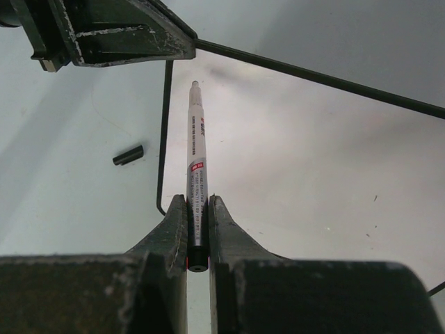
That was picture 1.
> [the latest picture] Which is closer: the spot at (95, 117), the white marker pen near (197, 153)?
the white marker pen near (197, 153)
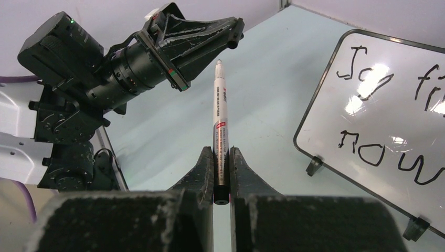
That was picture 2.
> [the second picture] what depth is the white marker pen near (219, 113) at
about 15.7 cm
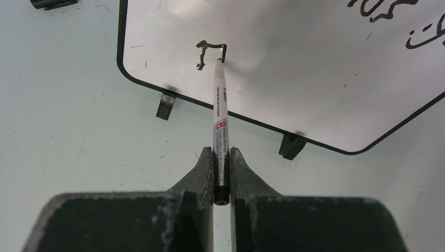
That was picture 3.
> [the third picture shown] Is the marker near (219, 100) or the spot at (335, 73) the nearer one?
the marker near (219, 100)
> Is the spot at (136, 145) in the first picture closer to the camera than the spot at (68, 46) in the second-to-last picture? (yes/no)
no
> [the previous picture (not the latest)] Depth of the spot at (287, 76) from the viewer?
about 55.7 cm
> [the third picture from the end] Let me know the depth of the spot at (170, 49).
about 20.4 cm
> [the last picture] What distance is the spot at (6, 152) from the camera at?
about 21.8 cm
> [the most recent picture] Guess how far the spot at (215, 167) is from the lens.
about 10.7 cm
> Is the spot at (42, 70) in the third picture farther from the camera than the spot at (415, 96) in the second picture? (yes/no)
no
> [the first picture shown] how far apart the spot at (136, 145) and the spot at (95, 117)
about 7.2 cm
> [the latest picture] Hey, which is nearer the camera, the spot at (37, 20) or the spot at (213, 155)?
the spot at (213, 155)
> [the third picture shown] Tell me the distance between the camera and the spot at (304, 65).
about 19.8 cm
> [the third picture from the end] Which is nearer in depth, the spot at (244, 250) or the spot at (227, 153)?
the spot at (244, 250)
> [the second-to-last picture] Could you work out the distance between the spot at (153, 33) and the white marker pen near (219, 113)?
about 16.4 cm
